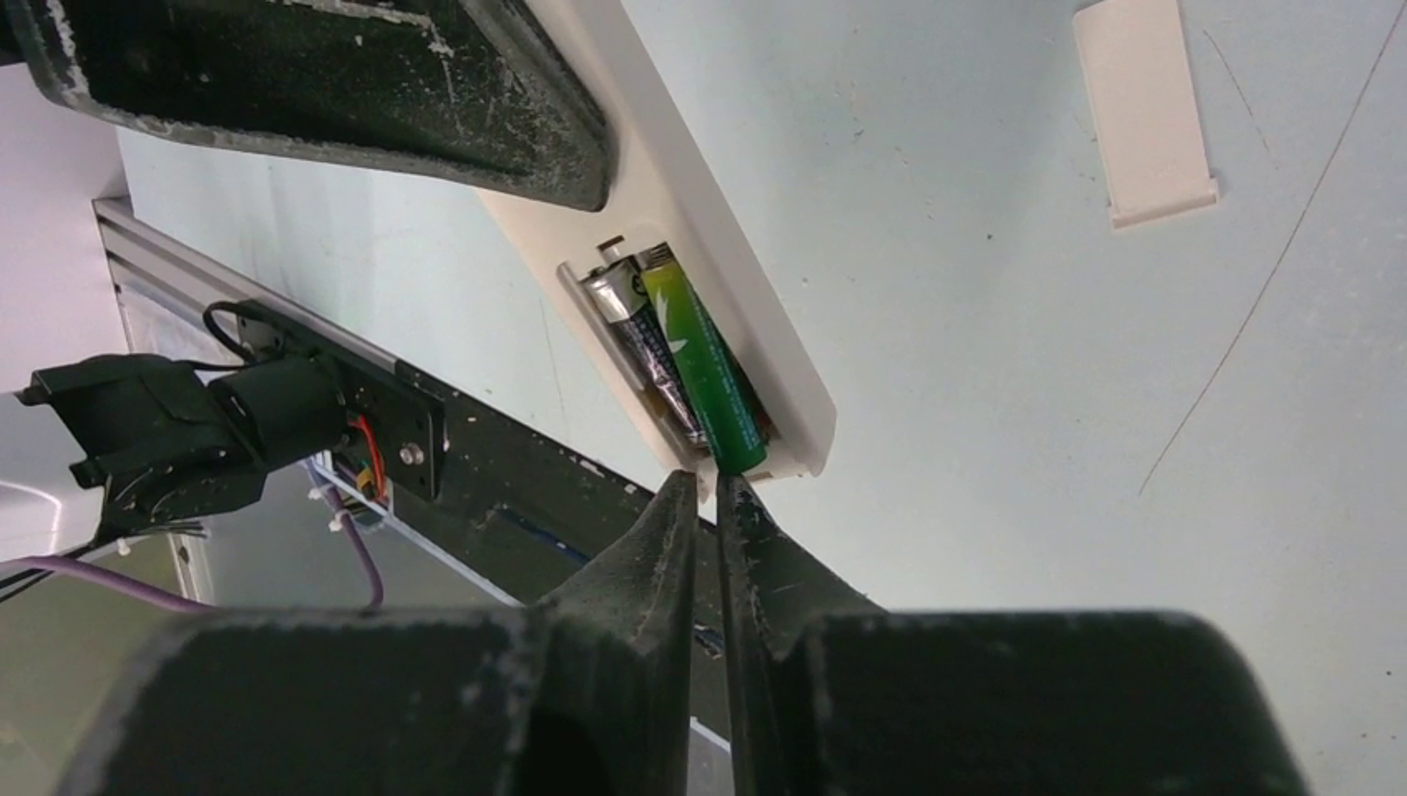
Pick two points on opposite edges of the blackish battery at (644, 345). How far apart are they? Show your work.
Physical span ≈ 4.1 cm
Edges: (605, 266), (694, 445)
Apparent span = √((694 - 605)² + (445 - 266)²) = 200 px
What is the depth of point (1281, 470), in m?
0.206
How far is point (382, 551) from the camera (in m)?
0.501
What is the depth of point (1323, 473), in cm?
20.1
